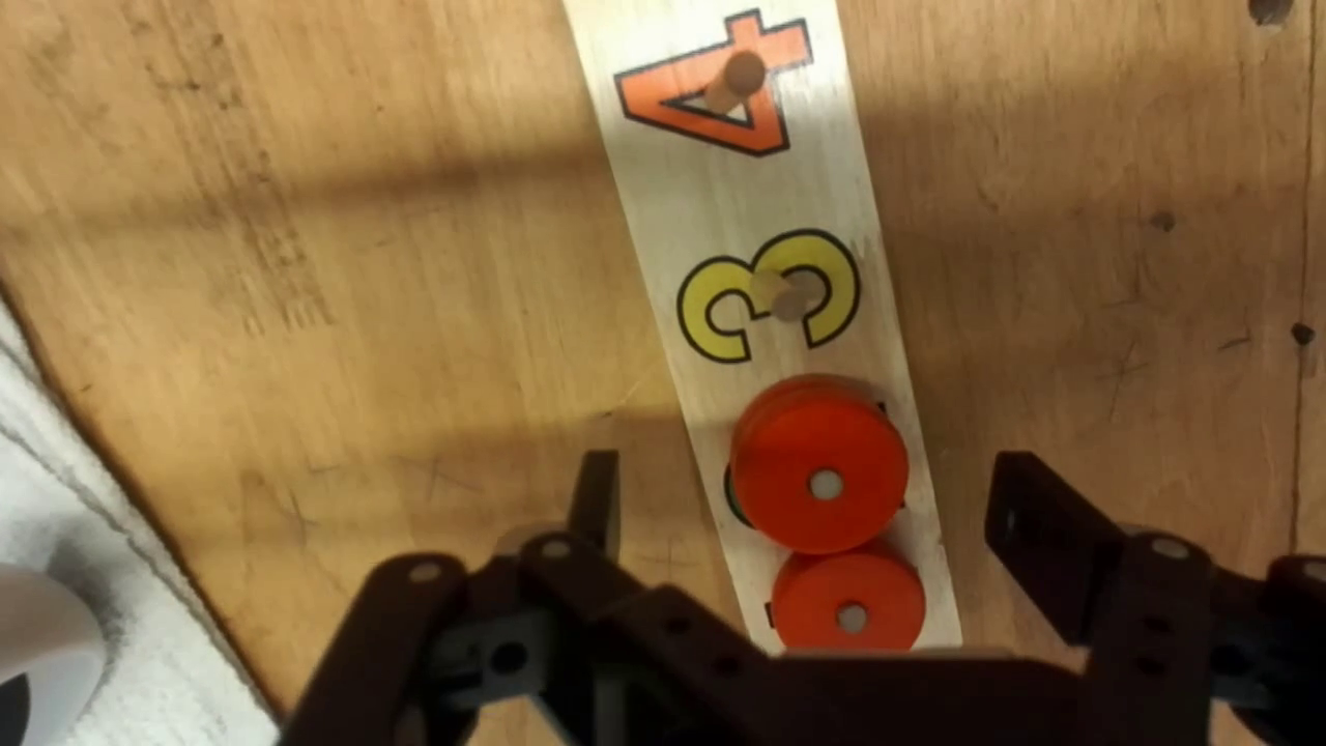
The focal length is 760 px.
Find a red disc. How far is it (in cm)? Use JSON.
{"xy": [849, 597], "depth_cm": 18.0}
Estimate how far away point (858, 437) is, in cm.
15.9
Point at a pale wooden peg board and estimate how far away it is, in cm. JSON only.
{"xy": [711, 198], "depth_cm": 17.5}
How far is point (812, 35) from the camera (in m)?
0.17
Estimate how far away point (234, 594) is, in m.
0.21
